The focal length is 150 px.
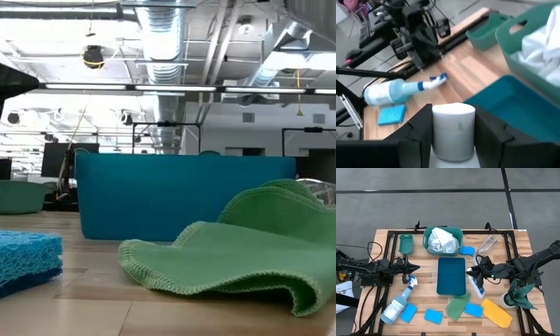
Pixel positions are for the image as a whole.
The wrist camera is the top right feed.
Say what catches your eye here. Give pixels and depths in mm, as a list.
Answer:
- white bottle (453, 128): 78 mm

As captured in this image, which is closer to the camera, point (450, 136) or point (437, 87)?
point (450, 136)

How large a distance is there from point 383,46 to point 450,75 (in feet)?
2.08

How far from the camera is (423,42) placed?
396 millimetres

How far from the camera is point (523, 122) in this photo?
1.179ft

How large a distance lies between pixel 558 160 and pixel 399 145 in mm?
38

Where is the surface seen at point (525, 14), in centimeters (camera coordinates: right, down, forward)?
(22.0, -19.7, 44.4)

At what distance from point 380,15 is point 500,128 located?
1.19m

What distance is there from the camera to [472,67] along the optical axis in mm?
551

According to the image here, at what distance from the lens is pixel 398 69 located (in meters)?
0.73

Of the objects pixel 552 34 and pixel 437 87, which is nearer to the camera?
pixel 552 34

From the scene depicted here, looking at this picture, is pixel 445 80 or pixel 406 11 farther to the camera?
pixel 445 80

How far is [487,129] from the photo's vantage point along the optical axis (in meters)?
0.07

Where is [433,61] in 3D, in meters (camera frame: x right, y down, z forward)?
(-0.065, -0.099, 0.660)

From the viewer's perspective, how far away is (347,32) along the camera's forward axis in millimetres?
4613

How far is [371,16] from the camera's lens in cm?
112.4

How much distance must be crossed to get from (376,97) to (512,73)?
46.3 centimetres

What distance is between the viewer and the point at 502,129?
0.07 metres
